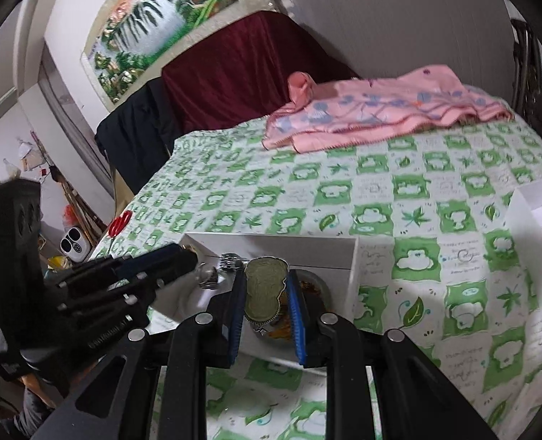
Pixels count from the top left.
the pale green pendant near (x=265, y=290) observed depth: 13.0 cm.
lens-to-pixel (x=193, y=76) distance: 51.4 cm.
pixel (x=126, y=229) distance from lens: 42.2 cm.
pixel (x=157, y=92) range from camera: 71.0 cm.
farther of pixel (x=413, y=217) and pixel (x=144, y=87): Pixel (x=144, y=87).
